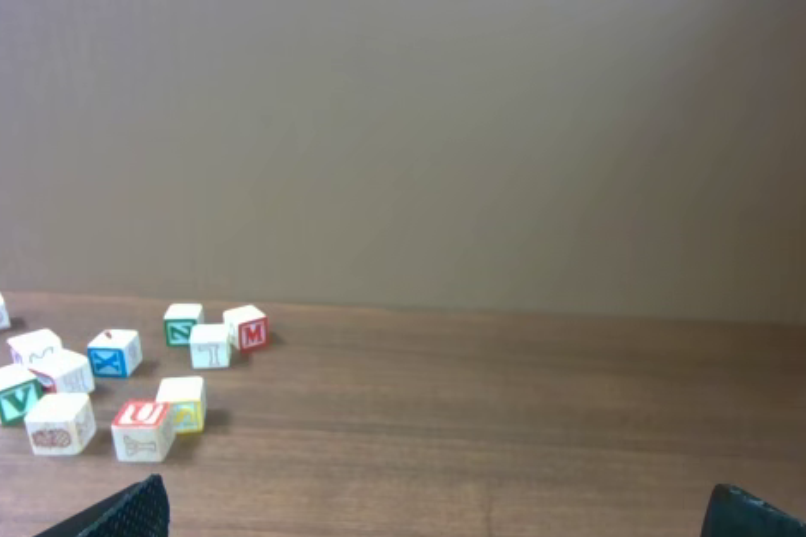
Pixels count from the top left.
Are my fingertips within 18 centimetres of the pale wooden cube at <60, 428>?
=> no
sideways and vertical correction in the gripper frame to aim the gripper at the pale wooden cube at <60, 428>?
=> left: 25.2 centimetres, then down: 15.6 centimetres
